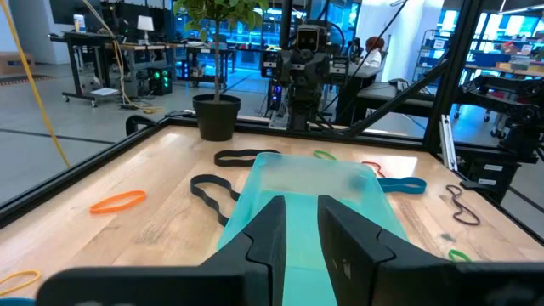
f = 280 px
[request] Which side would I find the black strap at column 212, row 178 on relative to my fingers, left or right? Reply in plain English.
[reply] The side of the gripper that the black strap at column 212, row 178 is on is the left.
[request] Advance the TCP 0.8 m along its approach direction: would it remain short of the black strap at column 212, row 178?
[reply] No.
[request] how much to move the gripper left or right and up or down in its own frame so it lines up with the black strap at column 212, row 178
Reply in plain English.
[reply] The alignment correction needed for the black strap at column 212, row 178 in gripper coordinates is 0.120 m to the left and 0.148 m down.
